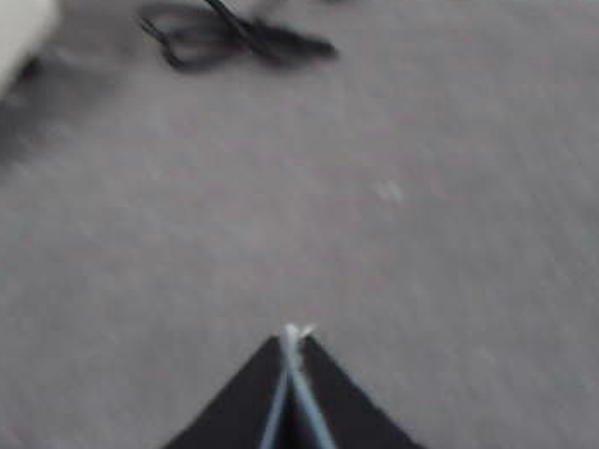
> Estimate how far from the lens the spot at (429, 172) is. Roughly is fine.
17 inches.
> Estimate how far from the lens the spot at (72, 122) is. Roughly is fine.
19 inches.
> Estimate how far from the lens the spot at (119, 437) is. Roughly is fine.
11 inches.
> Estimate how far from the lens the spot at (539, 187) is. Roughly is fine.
17 inches.
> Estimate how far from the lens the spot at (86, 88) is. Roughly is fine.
20 inches.
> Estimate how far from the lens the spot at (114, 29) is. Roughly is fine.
24 inches.
